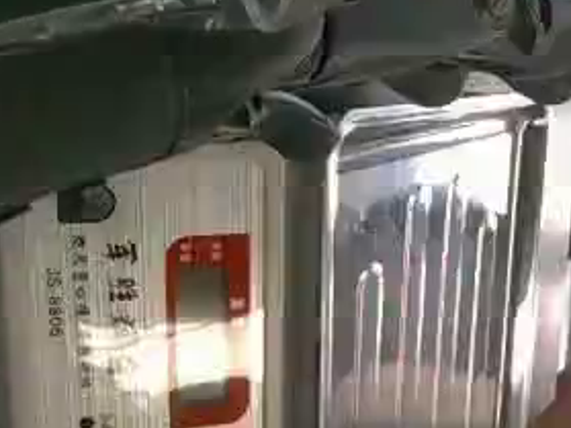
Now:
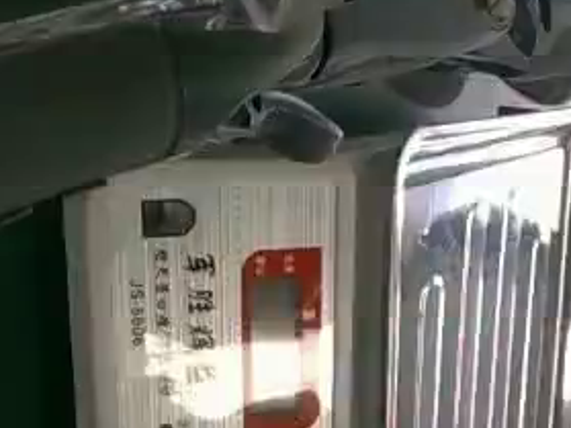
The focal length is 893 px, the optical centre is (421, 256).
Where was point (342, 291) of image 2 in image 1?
[272, 278]
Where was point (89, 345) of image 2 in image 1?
[2, 335]
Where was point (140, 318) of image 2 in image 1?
[57, 308]
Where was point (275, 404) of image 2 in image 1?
[202, 395]
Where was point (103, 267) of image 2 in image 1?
[18, 255]
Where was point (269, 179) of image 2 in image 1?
[194, 164]
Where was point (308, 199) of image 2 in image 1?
[234, 183]
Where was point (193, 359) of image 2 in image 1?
[115, 350]
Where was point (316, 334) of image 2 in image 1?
[245, 323]
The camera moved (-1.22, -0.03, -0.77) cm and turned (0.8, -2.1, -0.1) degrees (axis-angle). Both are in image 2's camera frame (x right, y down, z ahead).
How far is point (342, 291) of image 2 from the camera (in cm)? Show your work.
In image 1: (272, 278)
Lens distortion: small
Corrected for the turn = (272, 278) rotated by (-0.8, 2.1, 0.1) degrees = (305, 290)
Shift in x = 305 - 342 = -37 px
Pixels from centre = 305 - 421 = -116 px
Depth = (focal length * move right - pixels from centre * move ahead) / shift = (893 * (-1.22) - (-116) * (-0.77)) / (-37) = (-1089.46 - 89.32) / (-37) = -1178.78 / (-37) = 31.9 cm
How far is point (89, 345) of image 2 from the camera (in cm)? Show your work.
In image 1: (2, 335)
Lens distortion: small
Corrected for the turn = (2, 335) rotated by (-0.8, 2.1, 0.1) degrees = (41, 346)
Shift in x = 41 - 89 = -48 px
Pixels from centre = 41 - 421 = -380 px
Depth = (focal length * move right - pixels from centre * move ahead) / shift = (893 * (-1.22) - (-380) * (-0.77)) / (-48) = (-1089.46 - 292.6) / (-48) = -1382.06 / (-48) = 28.8 cm
